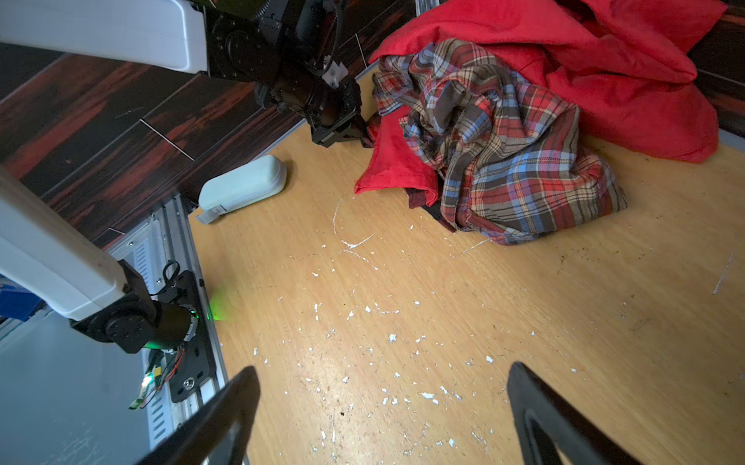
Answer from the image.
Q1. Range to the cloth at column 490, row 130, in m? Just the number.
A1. 0.306

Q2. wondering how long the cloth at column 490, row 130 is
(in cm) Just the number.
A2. 24.9

